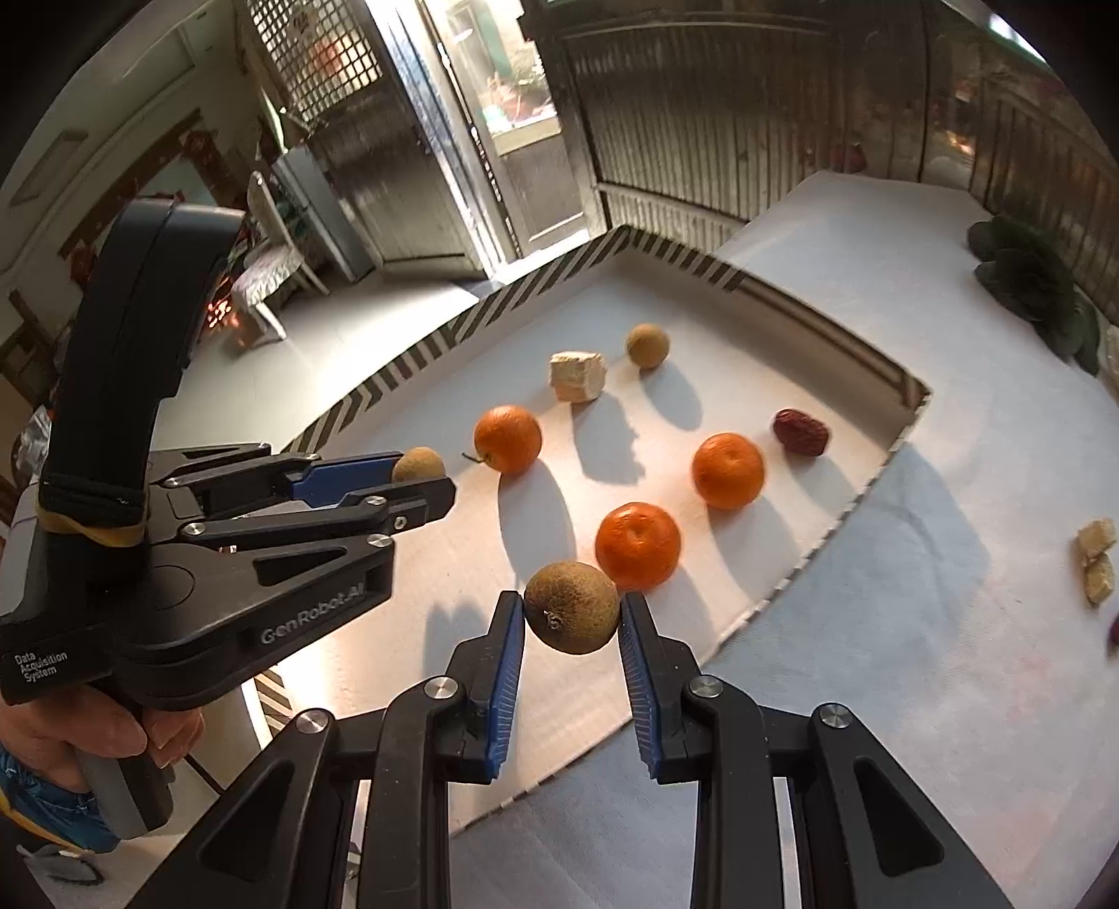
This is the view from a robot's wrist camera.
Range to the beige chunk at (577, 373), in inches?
I'd say 8.1 in.
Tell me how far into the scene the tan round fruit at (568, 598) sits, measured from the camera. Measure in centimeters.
Close to 10.9 cm.
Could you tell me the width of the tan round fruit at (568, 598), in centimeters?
2.6 cm
